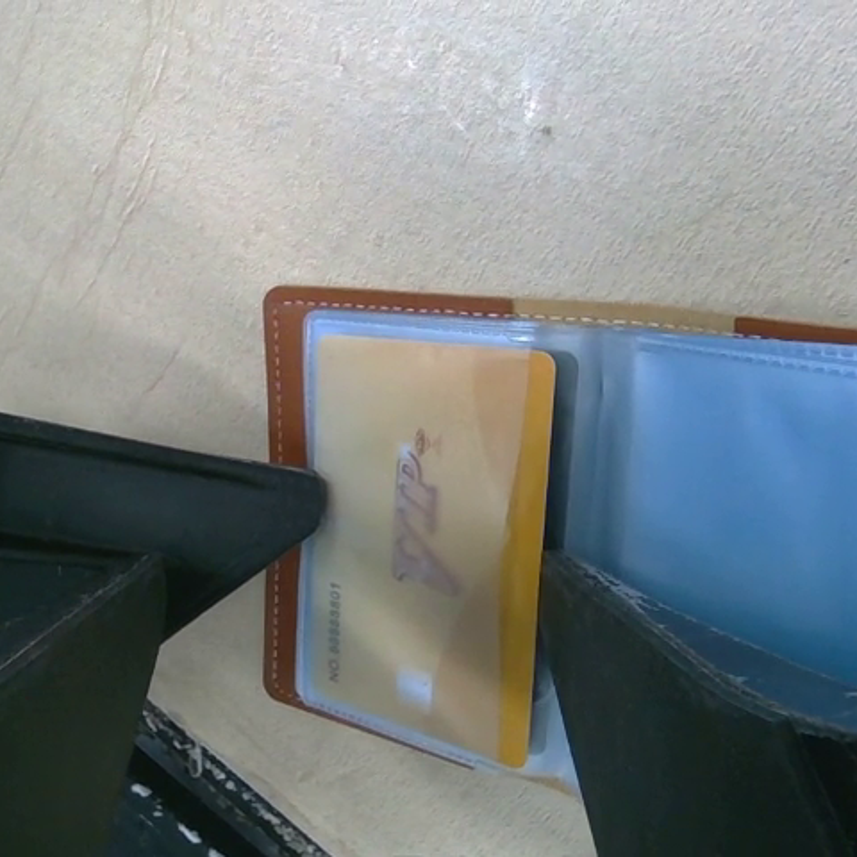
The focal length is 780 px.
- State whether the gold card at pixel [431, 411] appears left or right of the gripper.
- Right.
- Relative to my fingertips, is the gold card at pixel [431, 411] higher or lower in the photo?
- Higher.
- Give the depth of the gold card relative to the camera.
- Approx. 0.155m.
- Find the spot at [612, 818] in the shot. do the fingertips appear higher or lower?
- Higher.
